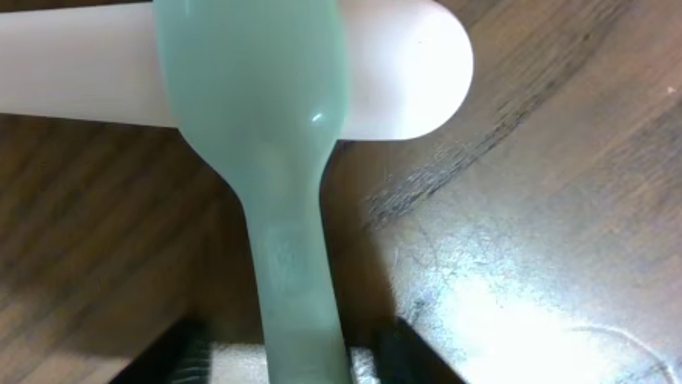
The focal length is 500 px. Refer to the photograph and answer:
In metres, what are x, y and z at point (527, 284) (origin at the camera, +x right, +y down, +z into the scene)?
(0.034, 0.017, 0.098)

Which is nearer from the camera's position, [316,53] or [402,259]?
[316,53]

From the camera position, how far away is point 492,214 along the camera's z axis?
92 millimetres

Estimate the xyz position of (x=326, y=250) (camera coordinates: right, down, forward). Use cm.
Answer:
(-0.3, 1.0, 9.2)

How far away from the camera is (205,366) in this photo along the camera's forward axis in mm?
96

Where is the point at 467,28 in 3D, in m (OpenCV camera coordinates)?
(0.020, -0.026, 0.081)

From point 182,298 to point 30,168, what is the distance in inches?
1.42

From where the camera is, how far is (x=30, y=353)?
95 mm

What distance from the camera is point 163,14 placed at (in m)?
0.07

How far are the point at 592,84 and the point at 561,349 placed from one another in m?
0.05

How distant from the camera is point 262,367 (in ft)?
0.33

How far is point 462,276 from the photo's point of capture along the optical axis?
9.6cm

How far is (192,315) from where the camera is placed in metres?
0.10

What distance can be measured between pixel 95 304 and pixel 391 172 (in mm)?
61

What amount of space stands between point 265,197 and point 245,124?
13 millimetres

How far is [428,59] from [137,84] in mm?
47

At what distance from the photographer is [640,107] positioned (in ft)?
0.29

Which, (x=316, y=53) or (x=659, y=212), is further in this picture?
(x=659, y=212)

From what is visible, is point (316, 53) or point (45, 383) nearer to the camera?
point (316, 53)

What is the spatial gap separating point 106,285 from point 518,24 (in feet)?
0.28

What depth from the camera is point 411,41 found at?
2.98 inches
